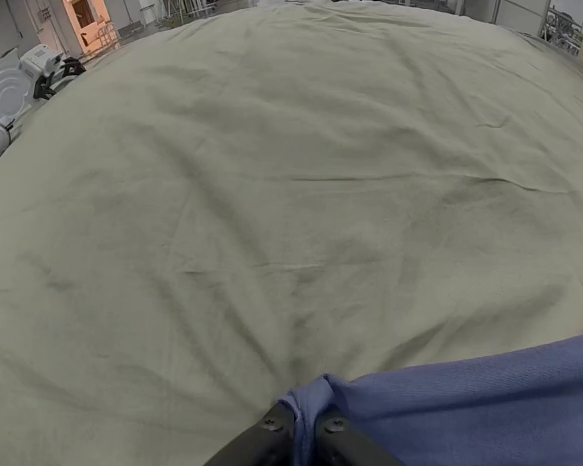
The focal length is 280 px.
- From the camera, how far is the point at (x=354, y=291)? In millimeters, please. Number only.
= 107
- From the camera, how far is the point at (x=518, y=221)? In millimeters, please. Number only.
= 121
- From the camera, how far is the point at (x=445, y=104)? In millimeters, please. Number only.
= 197
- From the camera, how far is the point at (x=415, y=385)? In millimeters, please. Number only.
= 85
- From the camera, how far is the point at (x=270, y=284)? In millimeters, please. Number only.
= 113
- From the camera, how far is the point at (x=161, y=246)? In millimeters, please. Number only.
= 133
